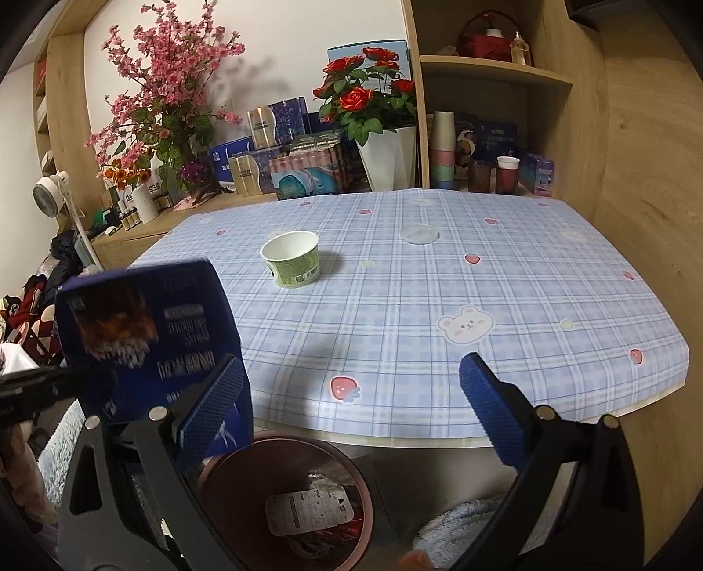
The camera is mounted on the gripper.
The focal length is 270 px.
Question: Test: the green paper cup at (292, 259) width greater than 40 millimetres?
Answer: yes

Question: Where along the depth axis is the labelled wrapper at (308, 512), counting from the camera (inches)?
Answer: 14.7

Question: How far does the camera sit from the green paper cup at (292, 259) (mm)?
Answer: 347

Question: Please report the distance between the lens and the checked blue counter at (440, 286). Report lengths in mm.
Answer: 345

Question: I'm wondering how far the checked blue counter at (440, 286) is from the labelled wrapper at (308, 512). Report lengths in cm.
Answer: 48.0

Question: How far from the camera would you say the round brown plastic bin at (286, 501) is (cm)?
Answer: 40.1

